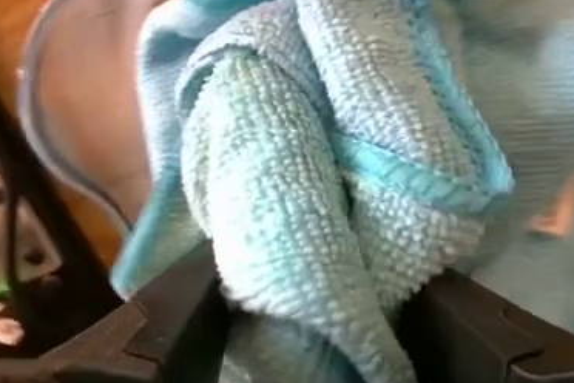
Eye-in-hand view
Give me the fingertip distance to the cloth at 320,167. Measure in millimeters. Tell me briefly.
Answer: The distance from the fingertips to the cloth at 320,167 is 32 mm.
